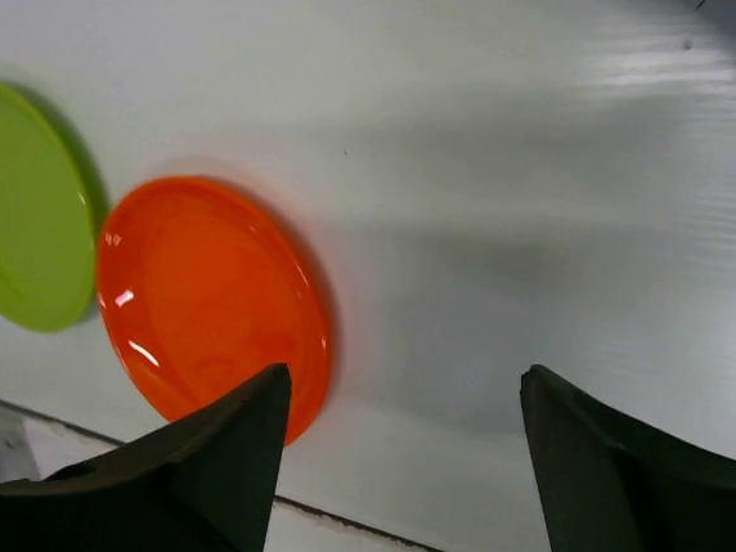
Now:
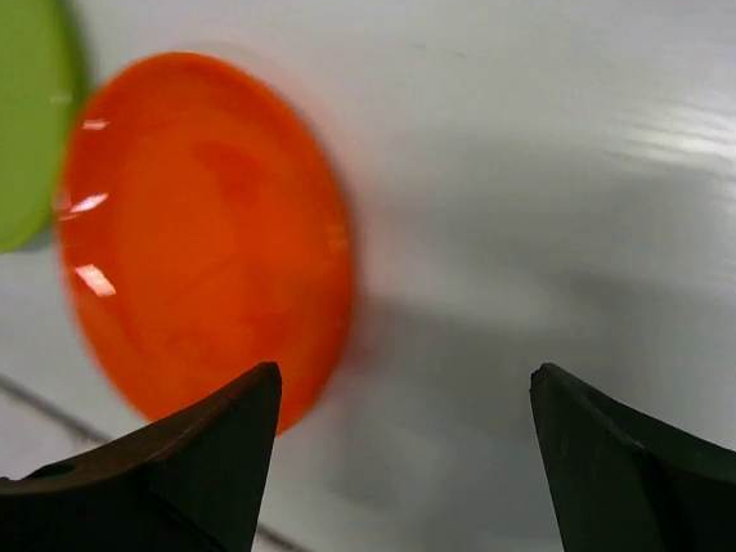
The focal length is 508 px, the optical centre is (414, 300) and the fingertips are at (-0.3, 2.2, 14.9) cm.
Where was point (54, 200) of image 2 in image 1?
[94, 285]
